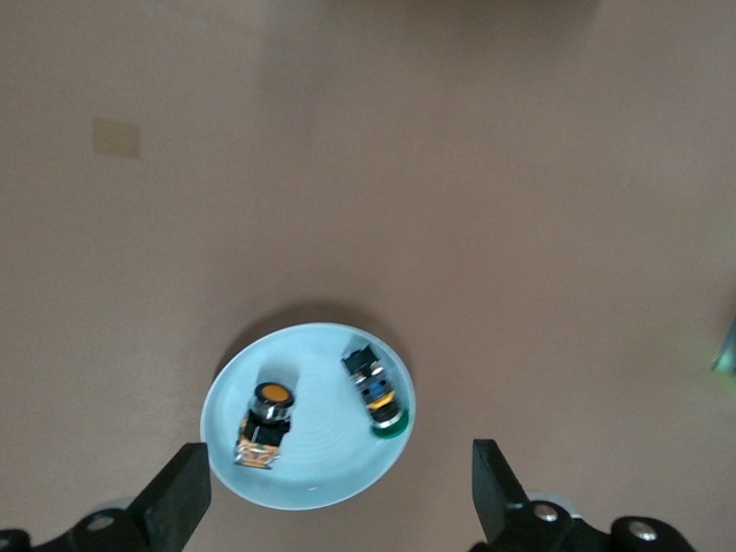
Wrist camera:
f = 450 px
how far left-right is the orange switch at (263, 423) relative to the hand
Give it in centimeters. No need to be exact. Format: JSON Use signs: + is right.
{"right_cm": -8}
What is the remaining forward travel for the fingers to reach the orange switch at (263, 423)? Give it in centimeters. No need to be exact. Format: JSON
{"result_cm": 20}
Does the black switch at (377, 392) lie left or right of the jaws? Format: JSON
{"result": "right"}
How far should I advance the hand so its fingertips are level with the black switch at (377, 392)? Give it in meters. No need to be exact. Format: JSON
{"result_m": 0.21}
